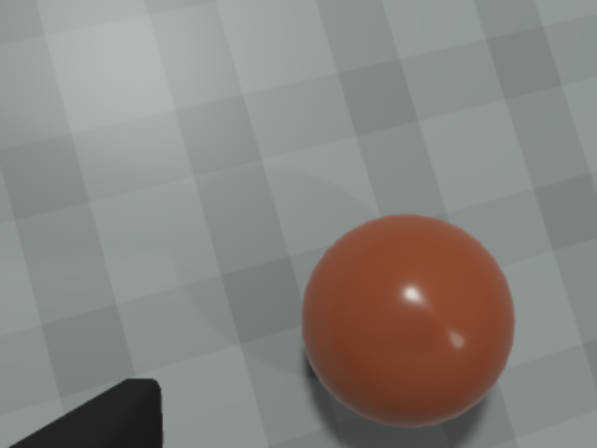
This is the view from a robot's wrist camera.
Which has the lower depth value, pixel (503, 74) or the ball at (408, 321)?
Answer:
the ball at (408, 321)
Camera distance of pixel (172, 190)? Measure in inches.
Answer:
6.5 in
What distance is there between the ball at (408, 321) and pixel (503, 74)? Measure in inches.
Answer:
3.3 in
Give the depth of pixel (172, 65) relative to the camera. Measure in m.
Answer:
0.170 m
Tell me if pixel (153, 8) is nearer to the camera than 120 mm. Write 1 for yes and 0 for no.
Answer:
0
